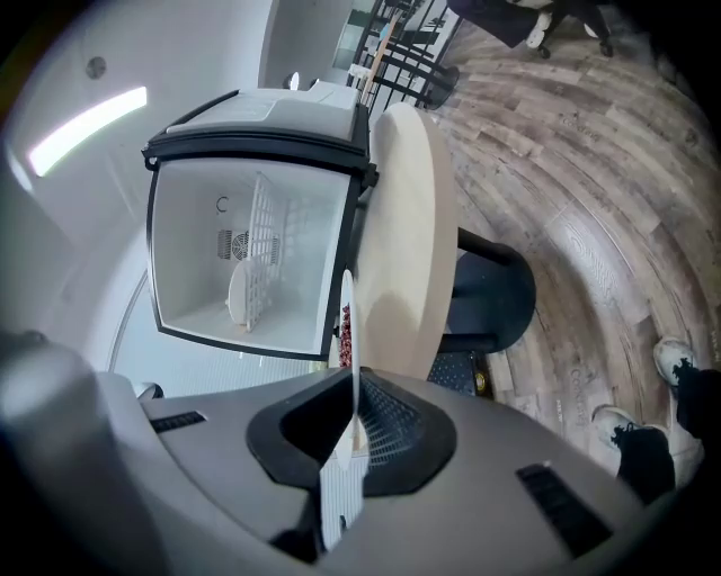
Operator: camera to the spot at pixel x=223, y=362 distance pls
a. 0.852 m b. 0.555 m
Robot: a
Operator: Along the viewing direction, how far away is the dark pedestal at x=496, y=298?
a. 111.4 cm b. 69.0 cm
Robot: b
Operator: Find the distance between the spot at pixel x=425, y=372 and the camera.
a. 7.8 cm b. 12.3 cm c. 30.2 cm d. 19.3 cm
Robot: b
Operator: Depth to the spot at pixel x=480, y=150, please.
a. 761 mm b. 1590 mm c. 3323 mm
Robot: a
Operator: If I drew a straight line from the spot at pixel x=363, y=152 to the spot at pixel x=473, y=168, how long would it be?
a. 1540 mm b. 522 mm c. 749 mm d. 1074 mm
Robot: d
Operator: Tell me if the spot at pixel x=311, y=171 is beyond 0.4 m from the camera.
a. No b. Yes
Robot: a
